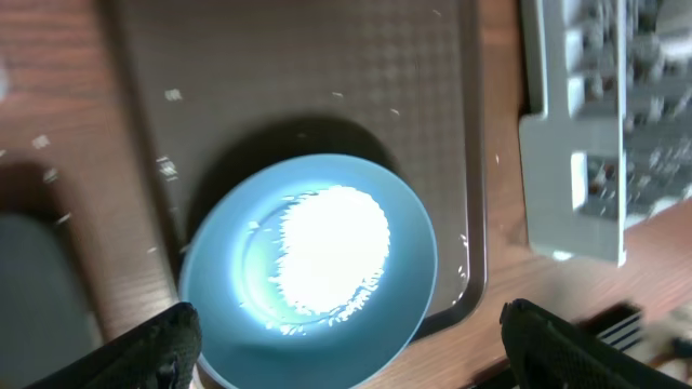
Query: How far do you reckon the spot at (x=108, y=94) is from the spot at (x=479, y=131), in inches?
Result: approx. 12.6 inches
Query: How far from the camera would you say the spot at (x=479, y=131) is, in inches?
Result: approx. 14.1 inches
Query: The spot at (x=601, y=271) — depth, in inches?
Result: approx. 19.0 inches
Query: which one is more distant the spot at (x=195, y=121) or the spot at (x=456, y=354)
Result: the spot at (x=456, y=354)
